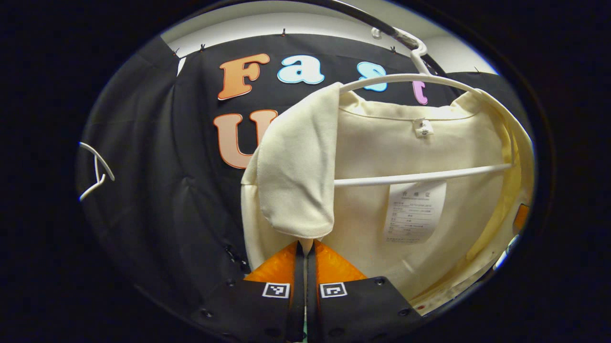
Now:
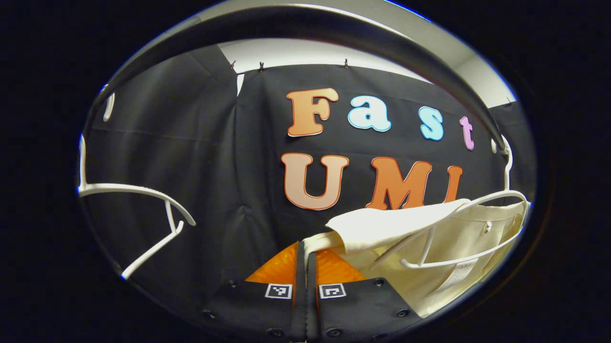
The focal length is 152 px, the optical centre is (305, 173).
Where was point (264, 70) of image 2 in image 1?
[204, 50]
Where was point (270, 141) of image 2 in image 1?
[205, 109]
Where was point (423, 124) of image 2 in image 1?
[361, 76]
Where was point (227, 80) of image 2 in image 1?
[169, 65]
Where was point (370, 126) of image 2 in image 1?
[301, 80]
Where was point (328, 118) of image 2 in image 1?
[257, 78]
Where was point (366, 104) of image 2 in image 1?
[298, 62]
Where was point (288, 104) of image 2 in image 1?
[220, 73]
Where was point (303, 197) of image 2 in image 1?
[238, 157]
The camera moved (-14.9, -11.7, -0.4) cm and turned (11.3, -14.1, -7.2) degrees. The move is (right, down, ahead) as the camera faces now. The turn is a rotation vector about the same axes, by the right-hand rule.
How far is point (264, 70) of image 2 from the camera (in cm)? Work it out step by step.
Match in image 1: (204, 50)
Lens distortion: too large to triangulate
Depth by eye ~ 88.9 cm
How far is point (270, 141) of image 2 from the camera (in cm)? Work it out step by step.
Match in image 1: (205, 109)
Lens distortion: too large to triangulate
Depth by eye ~ 89.2 cm
